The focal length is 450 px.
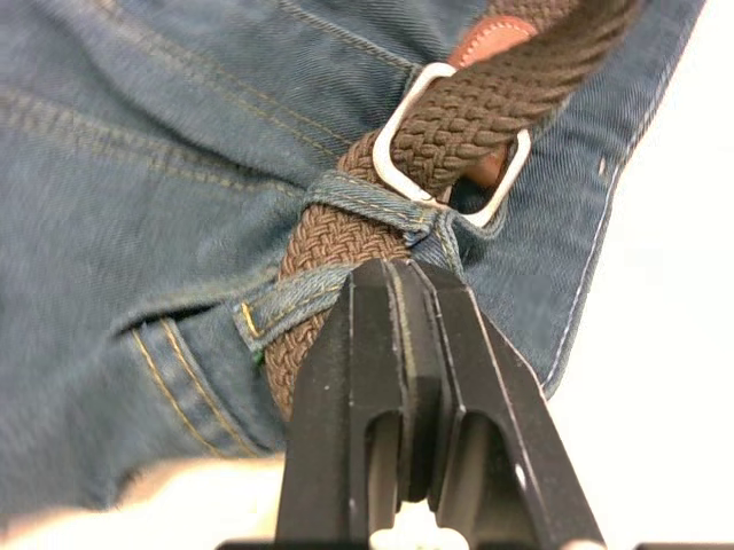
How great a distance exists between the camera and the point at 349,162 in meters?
0.112

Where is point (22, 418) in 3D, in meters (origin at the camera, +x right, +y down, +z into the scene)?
(-0.084, 0.035, 0.108)

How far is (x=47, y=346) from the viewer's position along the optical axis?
0.120 metres

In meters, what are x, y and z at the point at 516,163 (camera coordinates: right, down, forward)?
(0.041, -0.030, 0.122)

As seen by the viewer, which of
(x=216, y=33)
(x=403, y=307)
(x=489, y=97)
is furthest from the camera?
(x=216, y=33)

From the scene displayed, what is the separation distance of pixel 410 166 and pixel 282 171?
0.144ft

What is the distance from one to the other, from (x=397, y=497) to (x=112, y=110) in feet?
0.455

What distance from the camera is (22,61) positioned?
0.490ft

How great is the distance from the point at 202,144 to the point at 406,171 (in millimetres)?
67

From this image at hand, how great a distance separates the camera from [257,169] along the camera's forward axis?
0.437 feet

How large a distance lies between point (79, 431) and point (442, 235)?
9.9cm

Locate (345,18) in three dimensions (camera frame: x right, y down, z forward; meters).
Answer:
(-0.007, -0.088, 0.154)

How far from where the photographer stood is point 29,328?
12.3 centimetres

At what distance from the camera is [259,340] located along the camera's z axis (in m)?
0.098

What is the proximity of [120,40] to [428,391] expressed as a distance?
0.151 m

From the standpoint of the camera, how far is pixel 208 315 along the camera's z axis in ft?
0.362

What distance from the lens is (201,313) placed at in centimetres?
11.2

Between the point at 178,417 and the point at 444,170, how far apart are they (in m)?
0.085

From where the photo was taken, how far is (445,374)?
60 mm

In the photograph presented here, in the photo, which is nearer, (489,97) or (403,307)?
(403,307)

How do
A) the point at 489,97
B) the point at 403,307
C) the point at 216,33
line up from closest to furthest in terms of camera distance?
the point at 403,307, the point at 489,97, the point at 216,33

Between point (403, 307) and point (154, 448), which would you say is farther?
point (154, 448)

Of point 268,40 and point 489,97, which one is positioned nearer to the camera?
point 489,97
